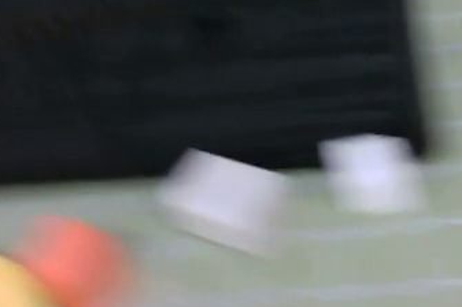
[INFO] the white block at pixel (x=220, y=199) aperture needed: 5.0 centimetres
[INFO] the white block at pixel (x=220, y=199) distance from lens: 48.8 centimetres
